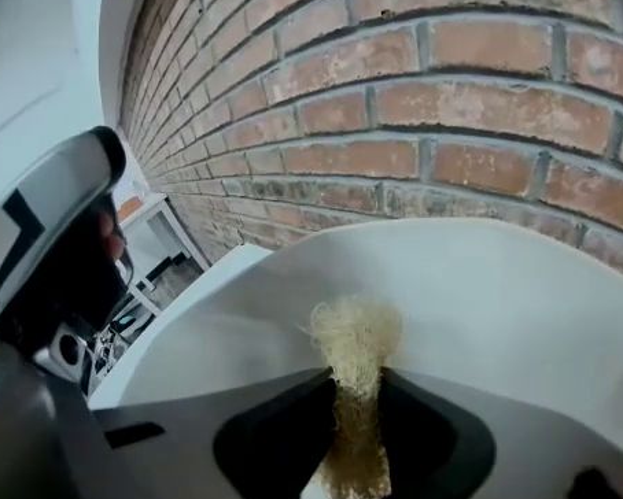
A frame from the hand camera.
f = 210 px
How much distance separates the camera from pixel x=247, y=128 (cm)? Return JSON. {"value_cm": 37.9}
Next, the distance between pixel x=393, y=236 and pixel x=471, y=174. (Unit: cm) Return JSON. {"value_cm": 14.1}
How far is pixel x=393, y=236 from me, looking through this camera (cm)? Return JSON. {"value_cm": 12.5}
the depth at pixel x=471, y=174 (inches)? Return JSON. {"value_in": 6.7}
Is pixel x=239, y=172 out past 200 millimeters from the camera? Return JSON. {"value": true}
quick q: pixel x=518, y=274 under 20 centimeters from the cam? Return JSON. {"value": true}
